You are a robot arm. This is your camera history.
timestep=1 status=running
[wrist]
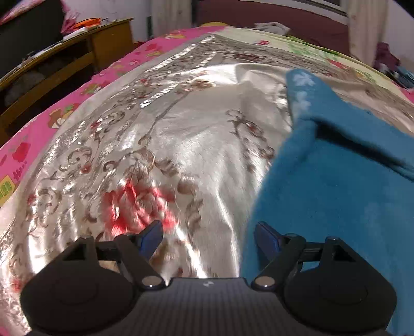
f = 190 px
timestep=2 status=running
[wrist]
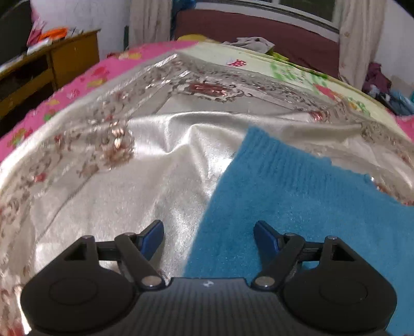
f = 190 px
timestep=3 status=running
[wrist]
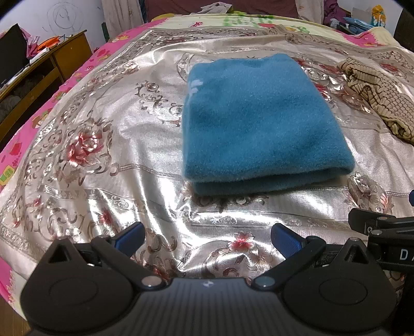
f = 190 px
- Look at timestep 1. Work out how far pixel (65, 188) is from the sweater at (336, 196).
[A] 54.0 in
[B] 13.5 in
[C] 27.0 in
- [B] 13.5 in
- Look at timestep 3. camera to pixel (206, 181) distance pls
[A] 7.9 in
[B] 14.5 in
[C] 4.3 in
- [A] 7.9 in
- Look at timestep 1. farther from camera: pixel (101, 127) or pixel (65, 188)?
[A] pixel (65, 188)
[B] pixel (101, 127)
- [B] pixel (101, 127)
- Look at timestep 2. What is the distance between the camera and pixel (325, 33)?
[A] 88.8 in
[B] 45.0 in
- [B] 45.0 in
